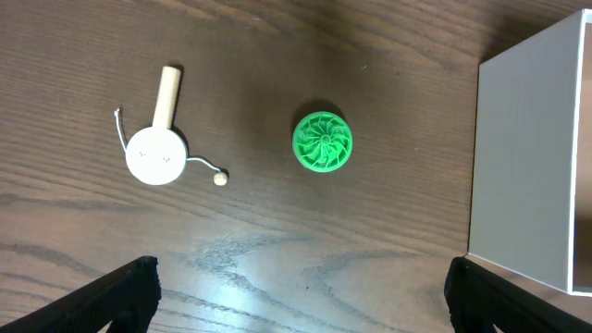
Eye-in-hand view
Is the direct distance between the little rattle drum and the gripper's fingertips over 10 centimeters? -> Yes.
Reply with right or left: which side of the green spiral disc is the little rattle drum on in the image? -> Left.
